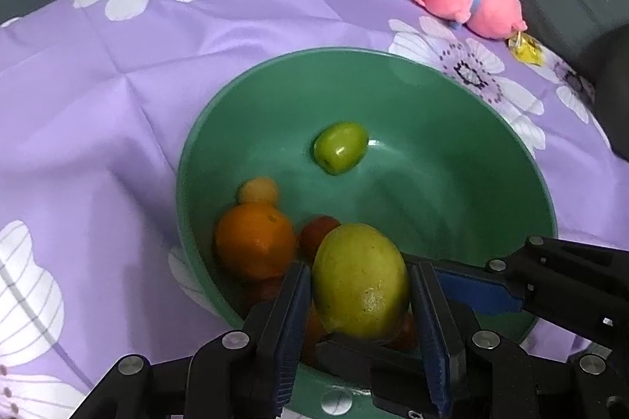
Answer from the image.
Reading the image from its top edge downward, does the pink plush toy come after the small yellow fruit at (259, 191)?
No.
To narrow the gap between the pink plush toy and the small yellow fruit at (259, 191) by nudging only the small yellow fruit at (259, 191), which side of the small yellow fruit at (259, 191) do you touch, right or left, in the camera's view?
Left.
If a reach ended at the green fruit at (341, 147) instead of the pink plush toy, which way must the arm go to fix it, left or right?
Right.
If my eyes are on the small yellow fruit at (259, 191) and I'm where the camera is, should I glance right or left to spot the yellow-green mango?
Right.
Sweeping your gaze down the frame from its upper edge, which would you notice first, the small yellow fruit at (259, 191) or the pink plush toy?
The pink plush toy.
